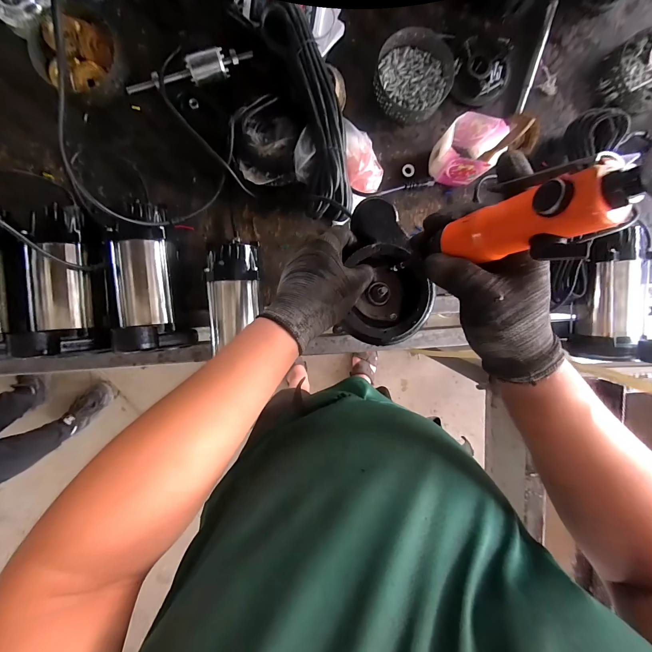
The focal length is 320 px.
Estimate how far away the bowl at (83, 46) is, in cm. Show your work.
Edge pixels: (87, 0), (88, 103)
Actual size ≈ 17.4 cm
Size in pixels = √((88 − 87)² + (103 − 0)²) = 103 px
Distance = focal length × actual size ÷ size in pixels = 320 × 17.4 ÷ 103 = 54.1 cm
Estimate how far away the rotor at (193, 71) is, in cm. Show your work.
Edge pixels: (125, 87), (253, 55)
Actual size ≈ 22.2 cm
Size in pixels = √((253 − 125)² + (87 − 55)²) = 132 px
Distance = focal length × actual size ÷ size in pixels = 320 × 22.2 ÷ 132 = 53.8 cm
